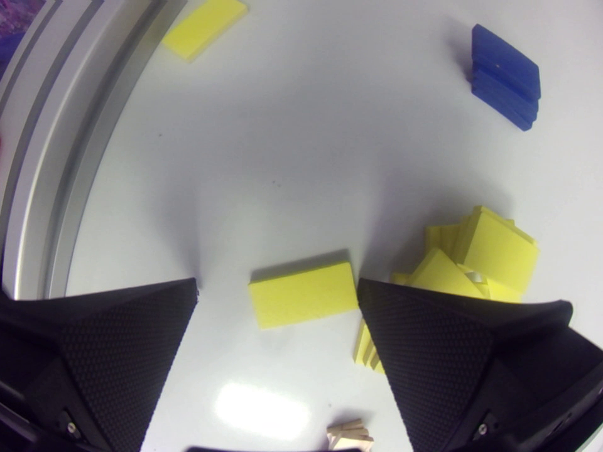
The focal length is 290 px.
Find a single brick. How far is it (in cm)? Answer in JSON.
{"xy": [303, 294], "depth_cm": 11.2}
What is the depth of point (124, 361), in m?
0.06
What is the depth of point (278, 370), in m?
0.12
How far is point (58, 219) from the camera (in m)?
0.10
